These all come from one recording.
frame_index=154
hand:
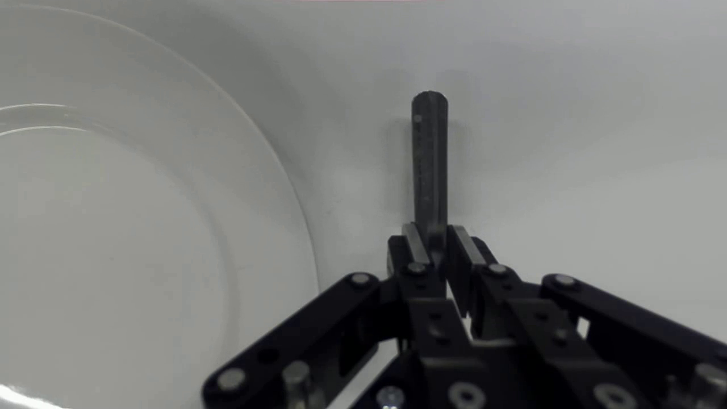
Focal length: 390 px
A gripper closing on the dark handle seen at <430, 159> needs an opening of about 15mm.
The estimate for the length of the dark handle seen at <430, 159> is 65mm.
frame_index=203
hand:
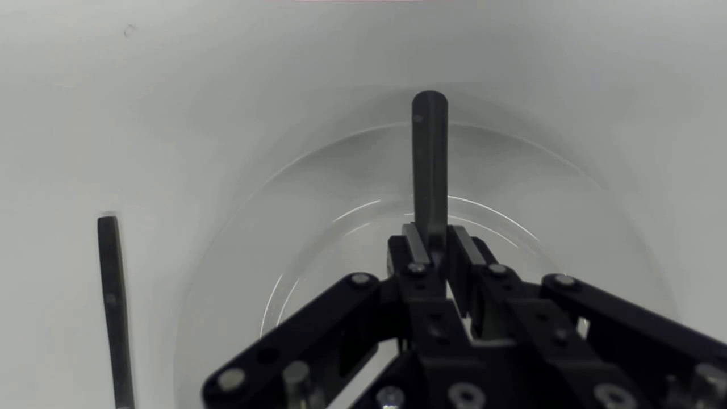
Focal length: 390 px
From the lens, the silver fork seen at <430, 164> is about 164mm away.
